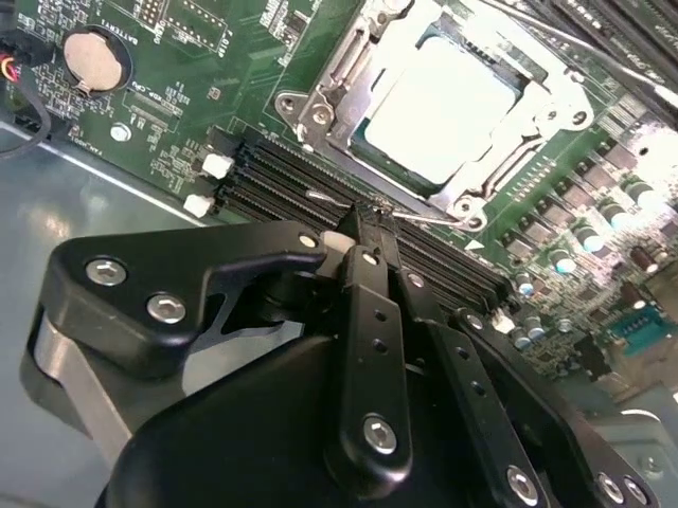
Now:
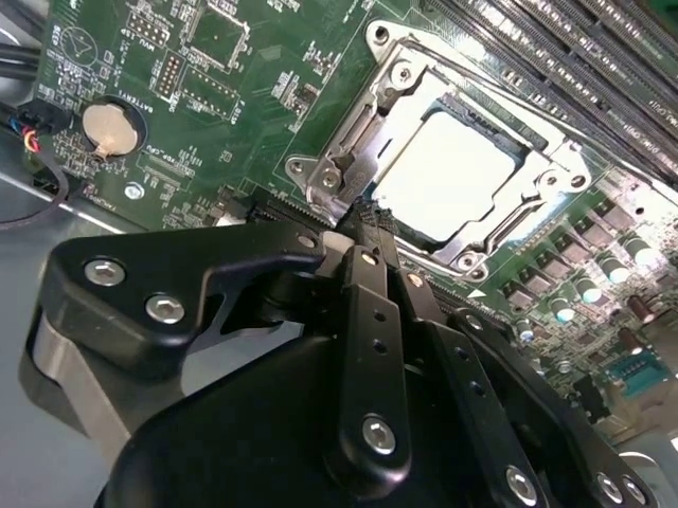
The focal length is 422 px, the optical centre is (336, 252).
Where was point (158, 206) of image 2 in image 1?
[145, 150]
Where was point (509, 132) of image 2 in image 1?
[507, 61]
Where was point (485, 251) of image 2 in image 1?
[483, 196]
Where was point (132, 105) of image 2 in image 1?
[116, 36]
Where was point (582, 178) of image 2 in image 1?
[583, 114]
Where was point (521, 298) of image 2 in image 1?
[520, 248]
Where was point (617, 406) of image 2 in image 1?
[618, 365]
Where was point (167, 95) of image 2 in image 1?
[152, 25]
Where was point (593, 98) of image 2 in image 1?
[596, 24]
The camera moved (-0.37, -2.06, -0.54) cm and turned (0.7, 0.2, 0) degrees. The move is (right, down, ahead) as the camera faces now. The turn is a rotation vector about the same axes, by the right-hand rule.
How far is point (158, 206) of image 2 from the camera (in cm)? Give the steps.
In image 1: (145, 150)
Lens distortion: small
Without the rotation = (145, 150) rotated by (-0.7, -0.2, 0) degrees = (144, 155)
Parallax in y = 155 − 206 = -51 px
Pixels from centre = 155 − 252 = -97 px
Depth = (focal length × move down − pixels from centre × move ahead) ÷ parallax = (422 × (-2.06) − (-97) × (-0.54)) ÷ (-51) = (-869.32 − 52.38) ÷ (-51) = -921.7 ÷ (-51) = 18.1 cm
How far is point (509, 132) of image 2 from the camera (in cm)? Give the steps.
In image 1: (507, 61)
Lens distortion: small
Without the rotation = (507, 61) rotated by (-0.7, -0.2, 0) degrees = (504, 67)
Parallax in y = 67 − 132 = -65 px
Pixels from centre = 67 − 252 = -185 px
Depth = (focal length × move down − pixels from centre × move ahead) ÷ parallax = (422 × (-2.06) − (-185) × (-0.54)) ÷ (-65) = (-869.32 − 99.9) ÷ (-65) = -969.22 ÷ (-65) = 14.9 cm
